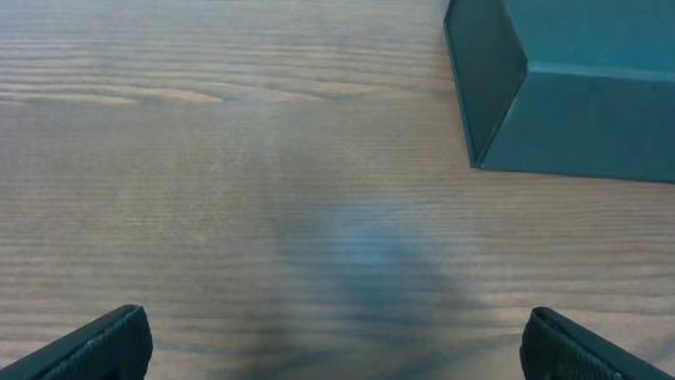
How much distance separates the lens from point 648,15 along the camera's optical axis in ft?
0.77

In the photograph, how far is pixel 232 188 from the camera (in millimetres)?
248

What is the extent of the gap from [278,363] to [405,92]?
214 millimetres

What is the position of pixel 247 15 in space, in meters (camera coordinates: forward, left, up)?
(0.361, 0.082, 0.158)

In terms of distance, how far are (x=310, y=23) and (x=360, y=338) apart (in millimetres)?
278

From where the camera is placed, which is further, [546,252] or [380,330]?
[546,252]

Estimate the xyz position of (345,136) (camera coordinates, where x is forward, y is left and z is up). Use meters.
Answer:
(0.281, -0.005, 0.037)

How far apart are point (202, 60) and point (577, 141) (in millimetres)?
274

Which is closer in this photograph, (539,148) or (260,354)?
(260,354)

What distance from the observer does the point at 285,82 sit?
31.0cm

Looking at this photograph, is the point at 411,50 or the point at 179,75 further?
the point at 411,50

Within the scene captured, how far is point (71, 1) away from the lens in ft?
1.17

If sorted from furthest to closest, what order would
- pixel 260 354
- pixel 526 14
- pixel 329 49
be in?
1. pixel 329 49
2. pixel 526 14
3. pixel 260 354

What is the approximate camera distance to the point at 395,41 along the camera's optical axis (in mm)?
353

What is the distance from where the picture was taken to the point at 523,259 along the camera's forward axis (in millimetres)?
233

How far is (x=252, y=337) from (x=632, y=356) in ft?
0.54

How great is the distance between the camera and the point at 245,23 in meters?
0.35

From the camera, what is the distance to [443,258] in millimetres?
230

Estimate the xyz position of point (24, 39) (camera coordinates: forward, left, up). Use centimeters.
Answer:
(32.1, 25.5, 12.3)

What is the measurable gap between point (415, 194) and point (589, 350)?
0.608 feet

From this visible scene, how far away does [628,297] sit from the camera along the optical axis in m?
0.22

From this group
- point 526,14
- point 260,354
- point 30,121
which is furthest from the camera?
point 30,121

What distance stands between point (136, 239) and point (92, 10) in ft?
0.82
